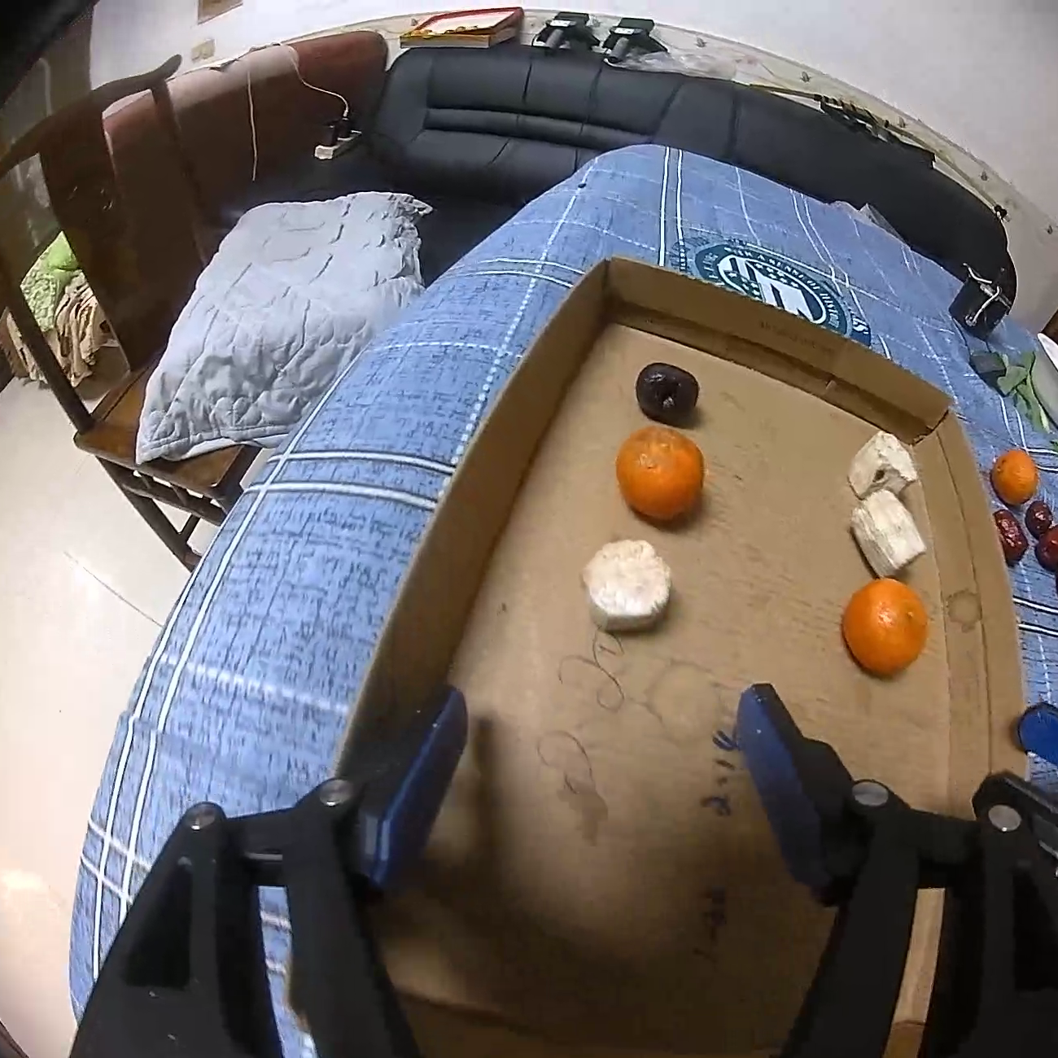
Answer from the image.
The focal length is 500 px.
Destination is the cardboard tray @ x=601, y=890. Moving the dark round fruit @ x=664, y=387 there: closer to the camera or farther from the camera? Closer.
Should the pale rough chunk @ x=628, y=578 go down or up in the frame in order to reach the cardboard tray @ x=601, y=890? Down.
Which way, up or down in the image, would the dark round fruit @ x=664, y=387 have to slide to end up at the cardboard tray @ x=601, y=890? Down.
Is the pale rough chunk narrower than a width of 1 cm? No.
